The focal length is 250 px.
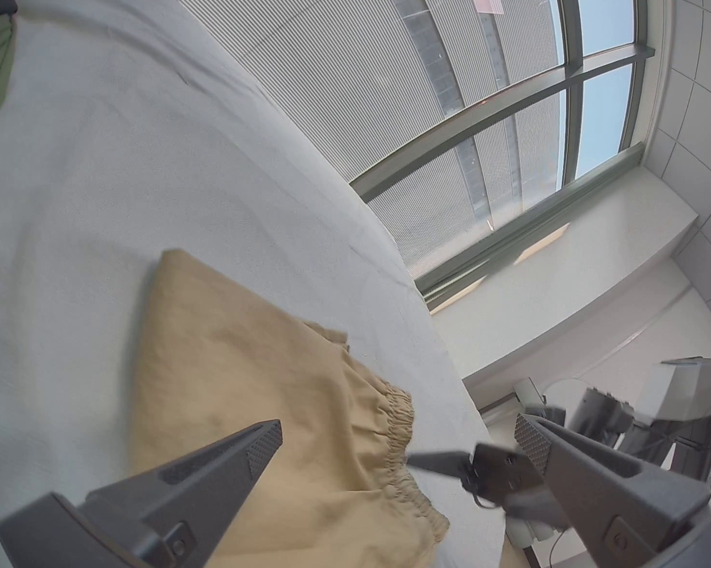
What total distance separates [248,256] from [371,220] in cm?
97.6

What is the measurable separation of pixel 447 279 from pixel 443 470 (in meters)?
1.895

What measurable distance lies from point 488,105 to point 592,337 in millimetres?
2286

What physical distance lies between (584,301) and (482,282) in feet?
2.738

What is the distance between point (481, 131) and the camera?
3.751ft

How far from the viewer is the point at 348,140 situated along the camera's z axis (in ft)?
3.882

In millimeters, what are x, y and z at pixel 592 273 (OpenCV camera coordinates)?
(1804, -105, 1414)

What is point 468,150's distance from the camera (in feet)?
4.158

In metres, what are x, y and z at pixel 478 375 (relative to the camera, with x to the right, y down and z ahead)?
(1.001, 0.758, 1.829)

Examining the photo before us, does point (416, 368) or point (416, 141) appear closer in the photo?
point (416, 368)

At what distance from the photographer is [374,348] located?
15.55 inches

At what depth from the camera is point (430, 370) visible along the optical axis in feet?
1.916

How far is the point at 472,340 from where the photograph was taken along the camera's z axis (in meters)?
1.791

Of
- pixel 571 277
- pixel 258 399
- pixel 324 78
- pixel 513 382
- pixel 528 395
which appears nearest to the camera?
pixel 258 399

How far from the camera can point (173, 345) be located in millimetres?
109

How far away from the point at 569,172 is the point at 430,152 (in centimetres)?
145.2

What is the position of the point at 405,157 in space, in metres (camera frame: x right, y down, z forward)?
(0.255, -0.690, 1.260)

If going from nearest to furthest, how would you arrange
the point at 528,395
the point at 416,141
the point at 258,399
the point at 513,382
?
the point at 258,399
the point at 416,141
the point at 528,395
the point at 513,382

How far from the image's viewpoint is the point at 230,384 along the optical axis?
0.127 metres

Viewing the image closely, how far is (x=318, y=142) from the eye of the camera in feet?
3.752

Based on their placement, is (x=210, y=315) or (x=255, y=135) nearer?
(x=210, y=315)

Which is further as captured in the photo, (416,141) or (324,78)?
(416,141)

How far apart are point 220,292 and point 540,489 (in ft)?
0.875
